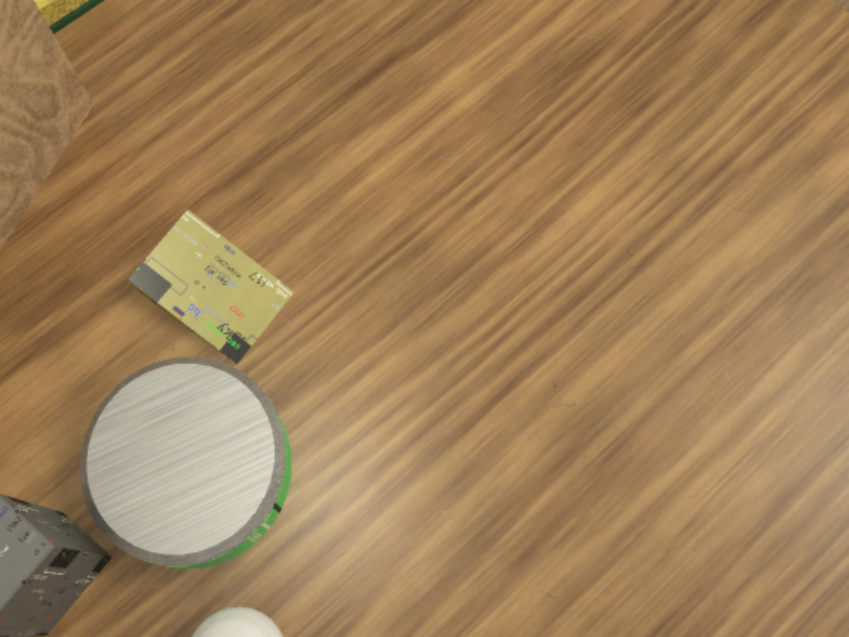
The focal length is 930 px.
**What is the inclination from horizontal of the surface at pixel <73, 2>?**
About 88°.

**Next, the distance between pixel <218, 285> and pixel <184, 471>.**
About 9 cm.

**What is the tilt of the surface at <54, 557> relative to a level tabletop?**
About 89°.

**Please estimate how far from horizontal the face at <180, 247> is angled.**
About 15°.

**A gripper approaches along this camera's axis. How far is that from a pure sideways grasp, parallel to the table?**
About 73°.

